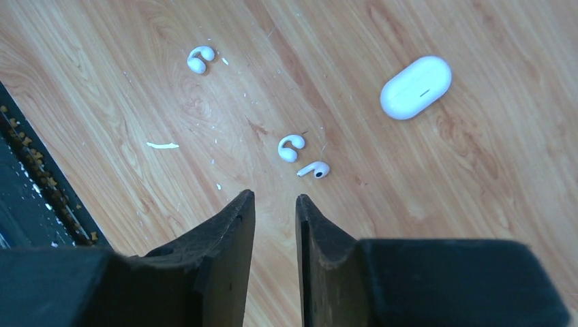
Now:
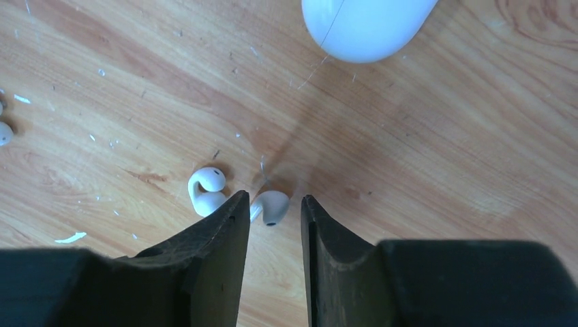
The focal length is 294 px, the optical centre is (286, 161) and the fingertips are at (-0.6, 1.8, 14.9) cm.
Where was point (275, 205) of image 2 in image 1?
[322, 169]
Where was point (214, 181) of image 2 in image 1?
[300, 143]
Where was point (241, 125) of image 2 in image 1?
[326, 123]
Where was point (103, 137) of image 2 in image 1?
[251, 97]
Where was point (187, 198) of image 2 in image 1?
[272, 148]
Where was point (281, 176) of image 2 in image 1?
[329, 156]
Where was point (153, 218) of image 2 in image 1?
[238, 153]
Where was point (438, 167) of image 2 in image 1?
[400, 181]
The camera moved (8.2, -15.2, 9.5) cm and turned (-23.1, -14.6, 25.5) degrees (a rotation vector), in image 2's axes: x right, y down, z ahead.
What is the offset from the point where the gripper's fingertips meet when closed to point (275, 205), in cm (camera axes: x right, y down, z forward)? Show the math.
In image 1: (322, 169)
Lens distortion: small
Without the rotation = (322, 169) rotated by (23.1, 14.6, -25.5) degrees = (378, 6)
Disparity in y = 6 − 205 = -199 px
Pixels from centre = 6 − 161 = -155 px
Depth = (focal length × move down − pixels from centre × move ahead) ÷ disparity = (294 × (-15.2) − (-155) × 9.5) ÷ (-199) = (-4468.8 − (-1472.5)) ÷ (-199) = -2996.3 ÷ (-199) = 15.1 cm
Right of the camera = (x − centre x) × depth ÷ focal length = (275 − 286) × 15.1 ÷ 294 = -0.6 cm
Down from the camera = (y − centre y) × depth ÷ focal length = (205 − 161) × 15.1 ÷ 294 = 2.3 cm
Offset = (right, down, depth) − fingertips = (-0.6, 2.3, 15.1) − (-0.6, 1.8, 14.9) = (0.0, 0.5, 0.2) cm
Would the fingertips close on that exact spot? yes
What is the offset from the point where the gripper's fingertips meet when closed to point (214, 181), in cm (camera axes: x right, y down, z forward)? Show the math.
In image 1: (300, 143)
Lens distortion: small
Without the rotation = (300, 143) rotated by (23.1, 14.6, -25.5) degrees = (342, -10)
Disparity in y = -10 − 181 = -191 px
Pixels from centre = -10 − 161 = -171 px
Depth = (focal length × move down − pixels from centre × move ahead) ÷ disparity = (294 × (-15.2) − (-171) × 9.5) ÷ (-191) = (-4468.8 − (-1624.5)) ÷ (-191) = -2844.3 ÷ (-191) = 14.9 cm
Right of the camera = (x − centre x) × depth ÷ focal length = (214 − 286) × 14.9 ÷ 294 = -3.6 cm
Down from the camera = (y − centre y) × depth ÷ focal length = (181 − 161) × 14.9 ÷ 294 = 1.0 cm
Offset = (right, down, depth) − fingertips = (-3.6, 1.0, 14.9) − (-0.6, 1.8, 14.9) = (-3.0, -0.8, 0.0) cm
Would the fingertips close on that exact spot? maybe
